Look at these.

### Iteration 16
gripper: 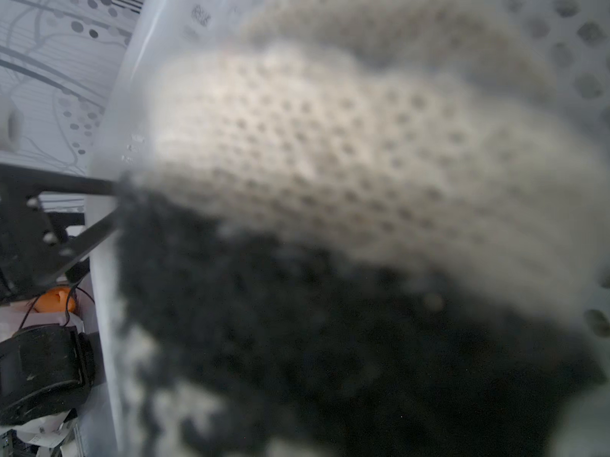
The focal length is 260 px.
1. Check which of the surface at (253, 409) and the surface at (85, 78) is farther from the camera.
The surface at (85, 78).
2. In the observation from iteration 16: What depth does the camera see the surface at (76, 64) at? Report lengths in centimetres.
Around 35.5 cm.
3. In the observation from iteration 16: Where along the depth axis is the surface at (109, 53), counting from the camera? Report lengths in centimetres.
Around 37.0 cm.

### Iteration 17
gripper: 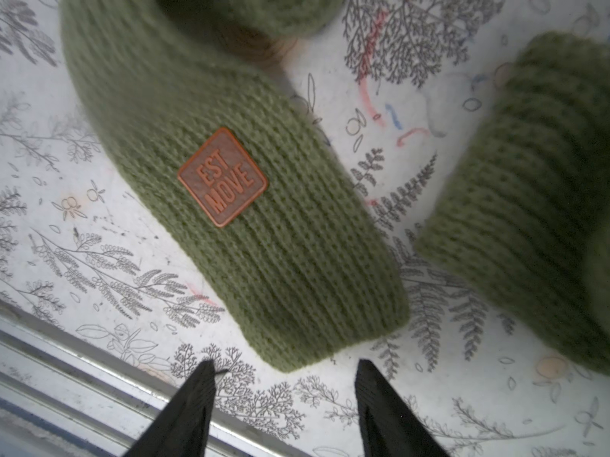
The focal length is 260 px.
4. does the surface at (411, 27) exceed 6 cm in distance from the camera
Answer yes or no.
Yes.
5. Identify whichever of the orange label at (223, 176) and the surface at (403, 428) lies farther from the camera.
The orange label at (223, 176).
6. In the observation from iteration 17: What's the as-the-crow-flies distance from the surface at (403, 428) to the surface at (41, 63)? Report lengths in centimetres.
Around 19.3 cm.

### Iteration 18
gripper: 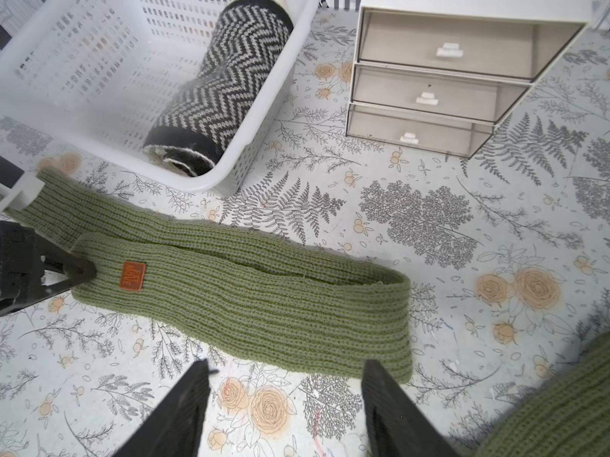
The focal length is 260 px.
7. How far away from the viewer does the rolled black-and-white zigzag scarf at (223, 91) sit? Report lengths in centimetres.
Around 24.9 cm.
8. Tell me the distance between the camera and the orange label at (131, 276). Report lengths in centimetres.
Around 30.0 cm.
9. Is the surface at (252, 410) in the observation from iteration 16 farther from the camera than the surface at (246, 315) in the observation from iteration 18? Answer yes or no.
No.
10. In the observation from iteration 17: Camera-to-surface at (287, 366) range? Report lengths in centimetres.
Around 13.1 cm.
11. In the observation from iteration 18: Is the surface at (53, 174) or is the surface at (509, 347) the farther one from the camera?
The surface at (53, 174).
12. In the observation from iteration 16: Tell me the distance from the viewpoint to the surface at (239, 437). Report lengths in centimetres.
Around 9.8 cm.
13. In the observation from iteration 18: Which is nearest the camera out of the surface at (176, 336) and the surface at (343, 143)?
The surface at (176, 336).
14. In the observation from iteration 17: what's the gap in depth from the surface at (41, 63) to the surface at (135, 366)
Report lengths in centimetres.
Around 3.4 cm.
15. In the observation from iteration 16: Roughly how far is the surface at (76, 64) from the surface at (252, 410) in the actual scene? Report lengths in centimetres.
Around 50.6 cm.
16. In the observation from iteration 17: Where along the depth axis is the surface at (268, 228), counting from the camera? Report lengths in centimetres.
Around 11.7 cm.
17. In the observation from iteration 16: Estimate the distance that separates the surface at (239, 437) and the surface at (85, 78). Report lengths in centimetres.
Around 51.2 cm.
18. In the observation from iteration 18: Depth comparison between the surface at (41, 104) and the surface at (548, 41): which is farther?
The surface at (41, 104).
